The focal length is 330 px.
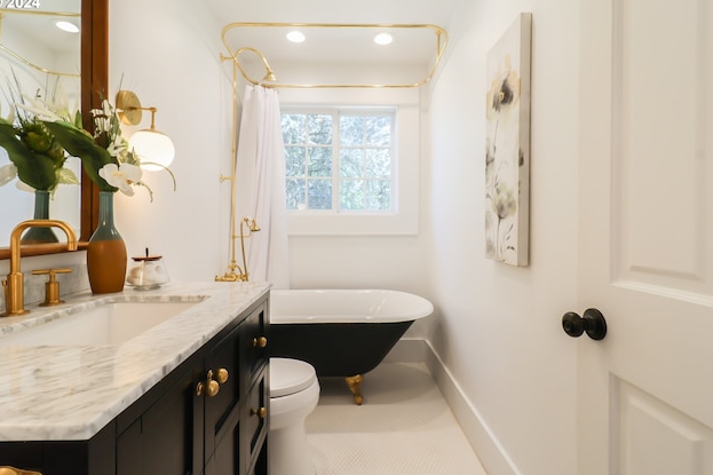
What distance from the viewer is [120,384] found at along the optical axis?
0.47 metres

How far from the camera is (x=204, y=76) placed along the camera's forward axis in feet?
6.82

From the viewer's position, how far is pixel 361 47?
102 inches

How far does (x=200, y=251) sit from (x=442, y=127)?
1858 millimetres

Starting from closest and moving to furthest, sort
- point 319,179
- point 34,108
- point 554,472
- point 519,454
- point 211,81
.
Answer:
point 34,108, point 554,472, point 519,454, point 211,81, point 319,179

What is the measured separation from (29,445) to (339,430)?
176 cm

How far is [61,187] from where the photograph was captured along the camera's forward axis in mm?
1062

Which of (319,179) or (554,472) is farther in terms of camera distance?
(319,179)

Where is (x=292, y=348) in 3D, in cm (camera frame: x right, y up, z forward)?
(-40, -70, 208)

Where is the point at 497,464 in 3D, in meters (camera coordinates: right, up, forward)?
(0.62, -1.00, 1.46)

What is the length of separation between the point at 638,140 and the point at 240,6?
2.35 metres

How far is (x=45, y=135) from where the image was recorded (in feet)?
3.10

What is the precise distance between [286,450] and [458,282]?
51.9 inches

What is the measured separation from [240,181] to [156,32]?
1238 mm

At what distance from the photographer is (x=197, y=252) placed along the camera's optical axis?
2021 mm

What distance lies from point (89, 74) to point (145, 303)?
0.85 meters

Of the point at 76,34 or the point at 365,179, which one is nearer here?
the point at 76,34

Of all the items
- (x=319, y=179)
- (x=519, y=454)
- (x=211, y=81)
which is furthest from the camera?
(x=319, y=179)

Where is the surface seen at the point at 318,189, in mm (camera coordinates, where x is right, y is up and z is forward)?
(-346, 440, 3032)

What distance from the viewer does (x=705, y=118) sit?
1.77ft

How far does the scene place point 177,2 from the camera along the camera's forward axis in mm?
1761

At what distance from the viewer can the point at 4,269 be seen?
884 millimetres
